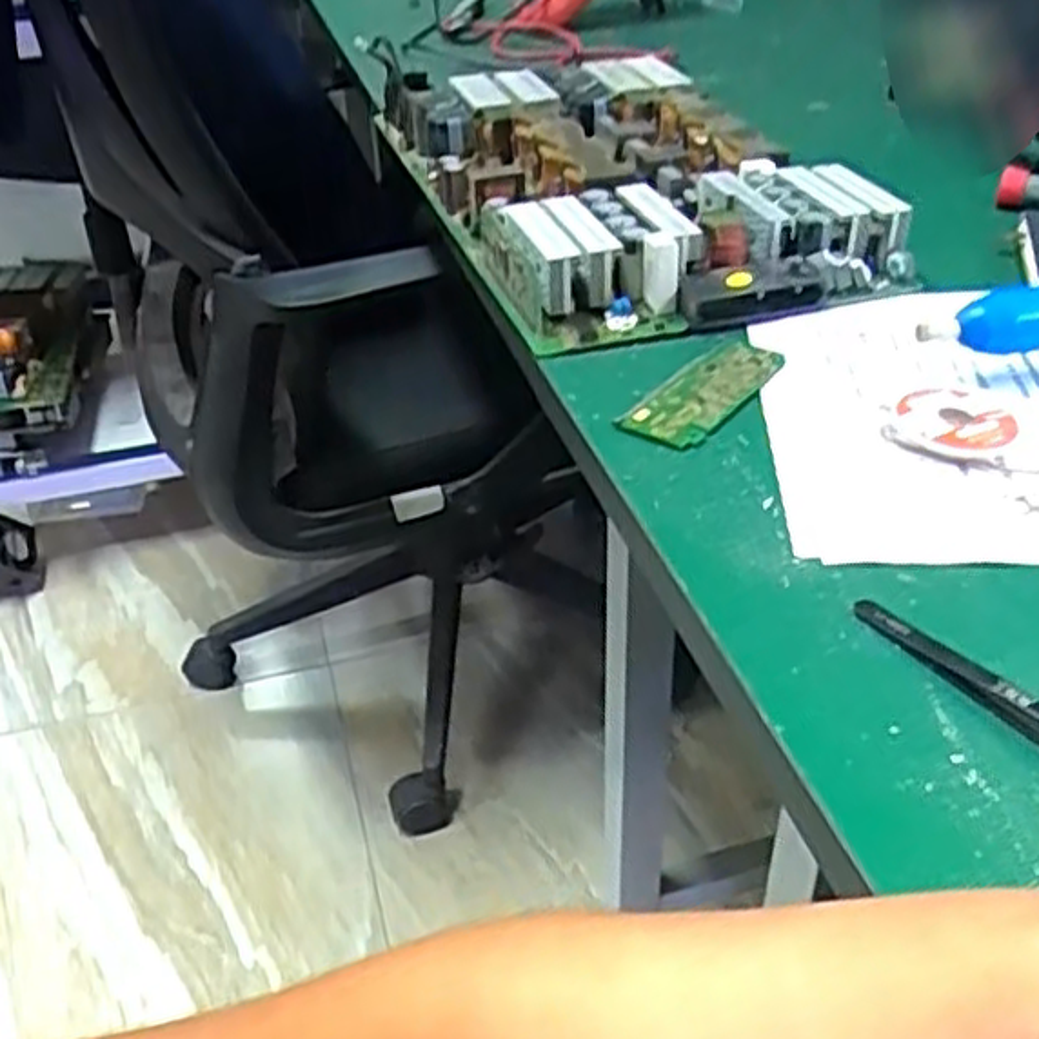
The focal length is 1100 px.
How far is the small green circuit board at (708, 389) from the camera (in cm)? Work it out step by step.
Edge pixels: (646, 439), (763, 350)
Real size ≈ 6.1 cm
Size in pixels = √((763 − 646)² + (439 − 350)²) = 147 px
Depth = focal length × real size / size in pixels = 1100 × 6.1 / 147 = 45.6 cm
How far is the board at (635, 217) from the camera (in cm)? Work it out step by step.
Edge pixels: (422, 189), (914, 213)
Real size ≈ 28.2 cm
Size in pixels = √((914 − 422)² + (213 − 189)²) = 493 px
Depth = focal length × real size / size in pixels = 1100 × 28.2 / 493 = 62.9 cm
